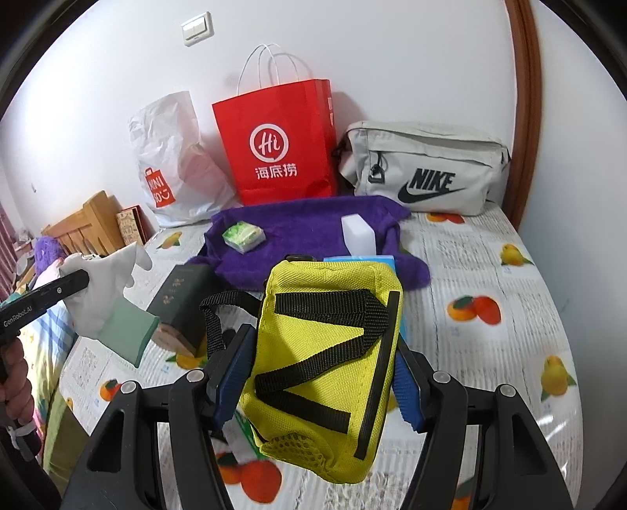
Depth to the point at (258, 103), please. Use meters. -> 0.380 meters
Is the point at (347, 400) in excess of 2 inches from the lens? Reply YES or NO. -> YES
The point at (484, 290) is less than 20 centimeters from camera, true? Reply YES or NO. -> NO
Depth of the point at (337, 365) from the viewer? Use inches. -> 3.9 inches
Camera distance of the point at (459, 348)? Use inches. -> 9.6 inches
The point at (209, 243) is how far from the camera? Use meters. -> 0.413 meters
